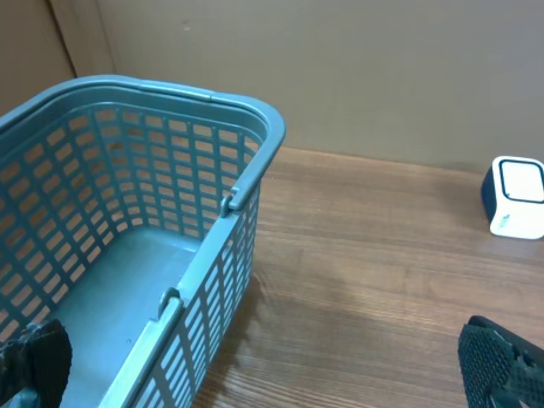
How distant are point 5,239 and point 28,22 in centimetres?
39.7

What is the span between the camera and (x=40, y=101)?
0.441m

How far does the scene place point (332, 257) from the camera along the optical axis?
2.059 feet

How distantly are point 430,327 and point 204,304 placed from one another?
0.358 metres

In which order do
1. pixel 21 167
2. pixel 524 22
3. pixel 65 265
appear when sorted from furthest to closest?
pixel 524 22
pixel 65 265
pixel 21 167

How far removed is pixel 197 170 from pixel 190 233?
14.4 cm

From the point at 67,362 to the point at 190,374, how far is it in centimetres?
30.3

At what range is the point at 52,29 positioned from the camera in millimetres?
659

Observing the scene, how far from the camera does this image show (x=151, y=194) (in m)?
0.585

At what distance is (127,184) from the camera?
0.581 m

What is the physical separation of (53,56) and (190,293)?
0.629 metres

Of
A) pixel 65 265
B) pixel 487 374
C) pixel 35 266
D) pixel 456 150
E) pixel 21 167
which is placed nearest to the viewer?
pixel 487 374

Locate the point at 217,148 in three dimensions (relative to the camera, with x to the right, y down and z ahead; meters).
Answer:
(-0.069, -0.070, 0.478)

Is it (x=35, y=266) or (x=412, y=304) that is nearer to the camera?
(x=35, y=266)

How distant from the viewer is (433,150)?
774 mm

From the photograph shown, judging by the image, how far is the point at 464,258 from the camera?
62.1cm

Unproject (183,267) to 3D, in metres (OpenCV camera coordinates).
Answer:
(-0.138, 0.100, 0.591)

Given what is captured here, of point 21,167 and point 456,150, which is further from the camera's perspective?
point 456,150

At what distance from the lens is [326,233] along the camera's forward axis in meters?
0.665

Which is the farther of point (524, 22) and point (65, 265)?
point (524, 22)

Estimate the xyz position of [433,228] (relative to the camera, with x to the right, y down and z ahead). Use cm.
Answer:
(28.4, 4.2, 67.1)

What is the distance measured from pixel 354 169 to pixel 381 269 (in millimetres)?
255

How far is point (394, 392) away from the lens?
0.471 metres
